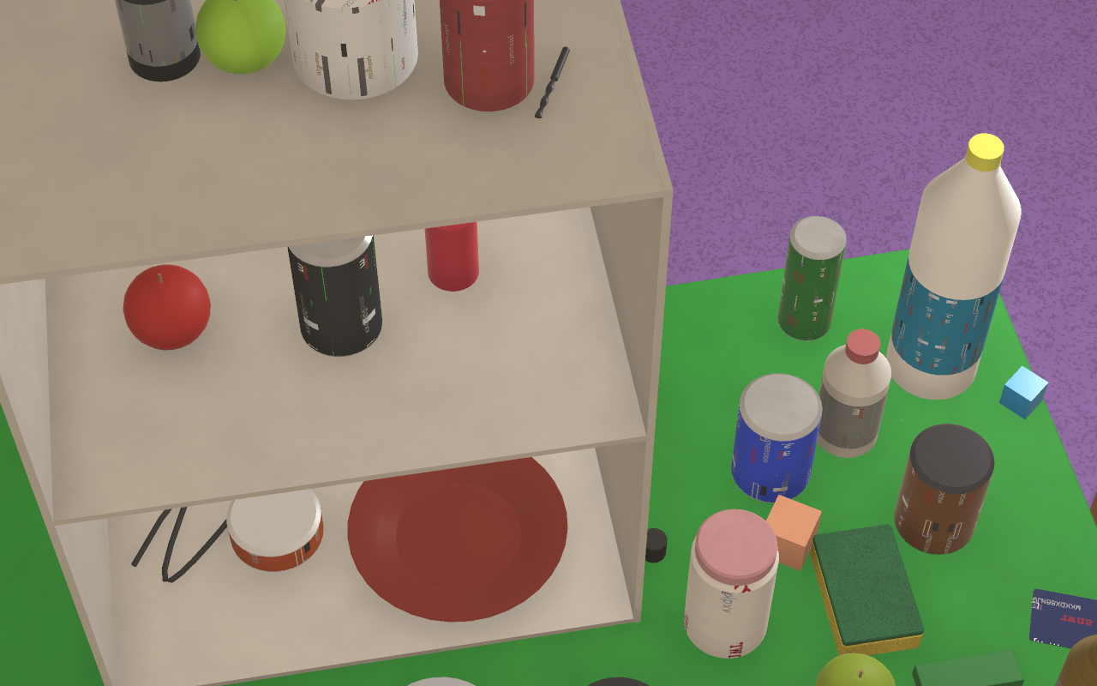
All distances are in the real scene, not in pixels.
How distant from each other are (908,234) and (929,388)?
3.849ft

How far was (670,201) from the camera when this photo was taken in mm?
1361

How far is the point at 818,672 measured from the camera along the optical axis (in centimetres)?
178.5

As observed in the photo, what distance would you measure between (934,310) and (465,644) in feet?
1.709

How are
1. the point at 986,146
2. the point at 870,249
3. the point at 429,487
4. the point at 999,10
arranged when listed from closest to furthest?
the point at 986,146 → the point at 429,487 → the point at 870,249 → the point at 999,10

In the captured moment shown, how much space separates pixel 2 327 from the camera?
142.4 cm

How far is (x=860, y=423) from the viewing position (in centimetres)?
187.6

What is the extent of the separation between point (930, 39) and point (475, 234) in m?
1.889

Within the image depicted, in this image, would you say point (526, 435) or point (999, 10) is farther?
point (999, 10)

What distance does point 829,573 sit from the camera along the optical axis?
181.0 cm

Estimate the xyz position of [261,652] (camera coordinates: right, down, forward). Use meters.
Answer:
(-0.252, 0.272, 1.789)

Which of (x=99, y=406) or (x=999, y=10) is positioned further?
(x=999, y=10)

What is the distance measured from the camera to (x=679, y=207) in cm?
312.1

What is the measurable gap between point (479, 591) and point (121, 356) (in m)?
0.399

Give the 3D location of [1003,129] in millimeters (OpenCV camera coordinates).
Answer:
(718, -336, 3220)

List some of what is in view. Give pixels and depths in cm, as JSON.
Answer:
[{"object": "bottle", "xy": [954, 273], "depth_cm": 181.1}, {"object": "sponge", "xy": [866, 591], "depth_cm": 179.9}]

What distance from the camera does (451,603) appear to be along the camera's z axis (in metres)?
1.806

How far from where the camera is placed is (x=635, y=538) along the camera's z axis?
1725 mm
